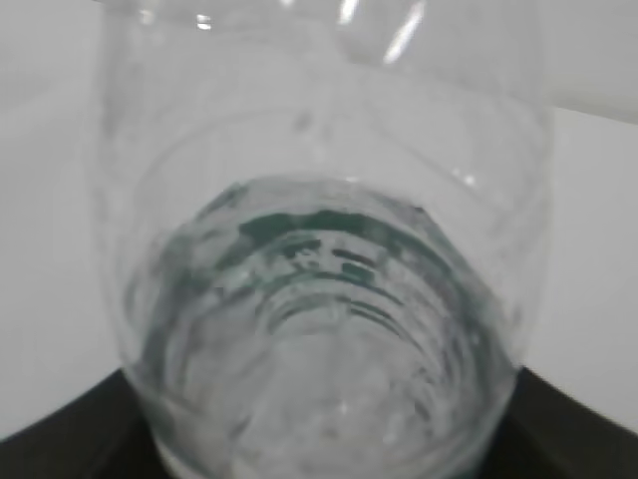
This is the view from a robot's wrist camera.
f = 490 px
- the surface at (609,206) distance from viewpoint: 29.6 cm.
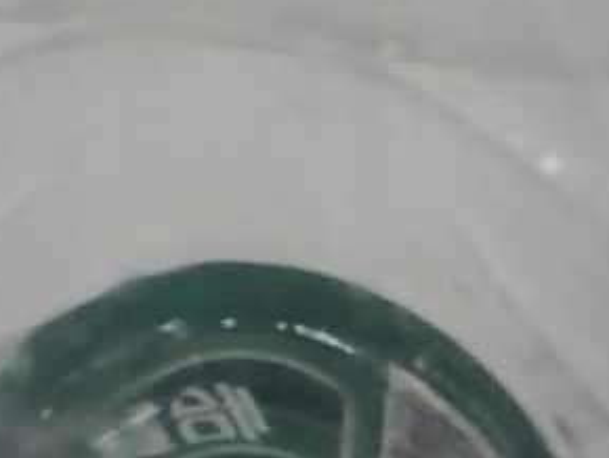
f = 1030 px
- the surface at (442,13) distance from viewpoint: 37.9 cm.
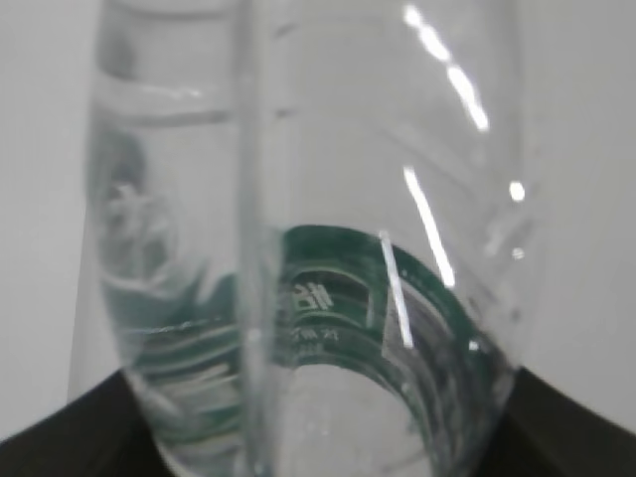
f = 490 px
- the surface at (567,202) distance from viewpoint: 37.5 cm.
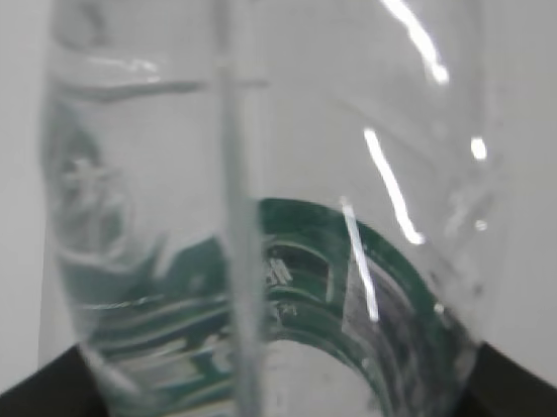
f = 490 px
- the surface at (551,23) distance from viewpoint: 37.1 cm.
